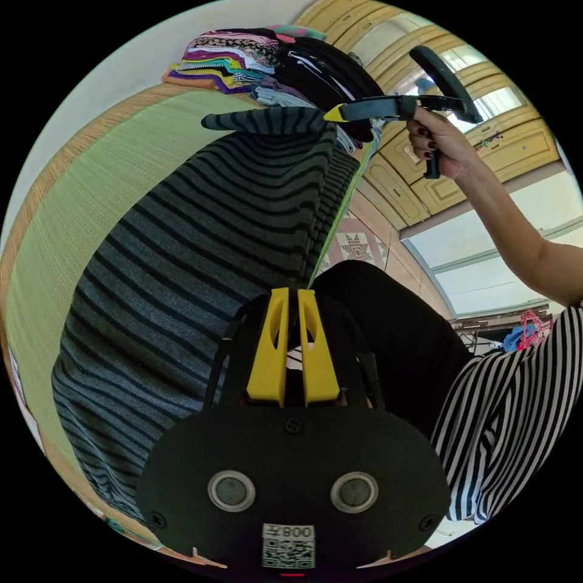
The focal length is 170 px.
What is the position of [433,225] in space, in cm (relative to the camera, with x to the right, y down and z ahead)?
(129.2, -66.9, 116.4)

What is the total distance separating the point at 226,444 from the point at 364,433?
0.149 feet

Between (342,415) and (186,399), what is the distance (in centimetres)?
20.7

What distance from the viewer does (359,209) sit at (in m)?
1.292

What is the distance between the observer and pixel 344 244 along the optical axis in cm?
110.9

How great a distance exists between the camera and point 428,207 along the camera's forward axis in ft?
3.652

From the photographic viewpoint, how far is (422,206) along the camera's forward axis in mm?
1135

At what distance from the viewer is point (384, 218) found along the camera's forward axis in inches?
57.74

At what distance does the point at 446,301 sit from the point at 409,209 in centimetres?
154.3

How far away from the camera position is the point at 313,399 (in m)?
0.061

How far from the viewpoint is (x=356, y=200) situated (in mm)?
1289

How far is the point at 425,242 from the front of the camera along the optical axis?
1.363 meters

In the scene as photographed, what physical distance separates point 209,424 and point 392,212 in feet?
6.157

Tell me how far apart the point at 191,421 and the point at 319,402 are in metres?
0.050

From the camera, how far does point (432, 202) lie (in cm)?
105.2

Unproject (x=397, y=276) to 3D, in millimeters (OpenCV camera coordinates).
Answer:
(937, -197, 1364)

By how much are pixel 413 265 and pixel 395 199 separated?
74.3 cm

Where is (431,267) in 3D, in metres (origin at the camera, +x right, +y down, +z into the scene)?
(1.627, -0.358, 1.603)
